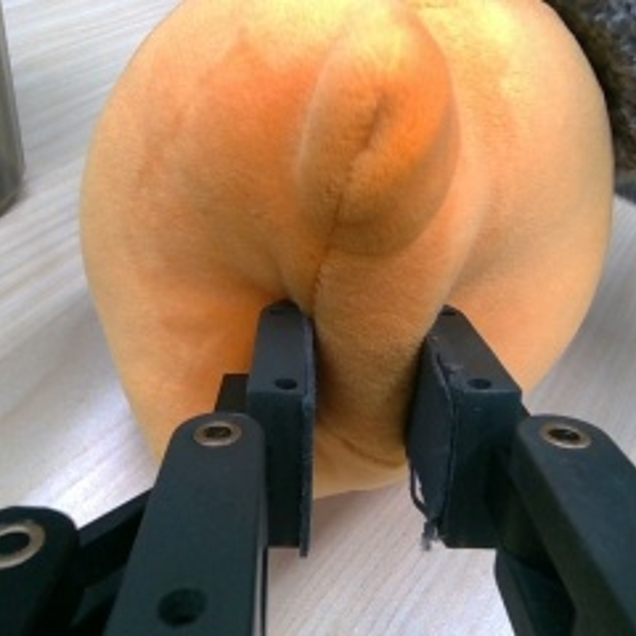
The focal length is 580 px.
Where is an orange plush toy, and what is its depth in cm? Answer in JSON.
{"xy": [351, 152], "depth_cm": 7.2}
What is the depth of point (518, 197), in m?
0.089
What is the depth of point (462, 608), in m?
0.143
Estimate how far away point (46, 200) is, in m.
0.220
